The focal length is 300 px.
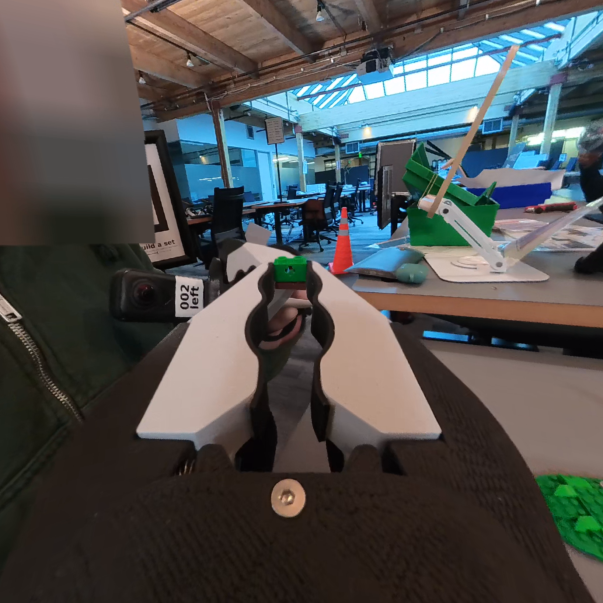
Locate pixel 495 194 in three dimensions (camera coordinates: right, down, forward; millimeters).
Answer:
(894, -496, 1385)

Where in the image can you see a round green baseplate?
[599,524]

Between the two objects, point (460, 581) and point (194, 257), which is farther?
point (194, 257)

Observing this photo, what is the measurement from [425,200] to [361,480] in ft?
1.842

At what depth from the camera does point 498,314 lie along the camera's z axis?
0.454m

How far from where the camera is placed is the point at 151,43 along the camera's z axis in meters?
4.367

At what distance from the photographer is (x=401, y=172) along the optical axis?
1784 mm

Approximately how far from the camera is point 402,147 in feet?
5.724

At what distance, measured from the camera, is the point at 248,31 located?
4.462 metres

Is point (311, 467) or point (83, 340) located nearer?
point (83, 340)

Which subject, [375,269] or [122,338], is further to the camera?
[375,269]

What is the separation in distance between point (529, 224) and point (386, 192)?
0.719 m

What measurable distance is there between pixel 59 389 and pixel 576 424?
1.568 feet

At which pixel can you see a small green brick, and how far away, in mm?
(289, 270), 145 mm

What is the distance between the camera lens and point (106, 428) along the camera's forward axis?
0.213ft

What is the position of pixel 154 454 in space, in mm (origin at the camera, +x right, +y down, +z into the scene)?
(-30, 31, 61)

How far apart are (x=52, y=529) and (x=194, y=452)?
0.080 ft

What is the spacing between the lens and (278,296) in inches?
6.98

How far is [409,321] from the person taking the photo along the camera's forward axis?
56.5cm
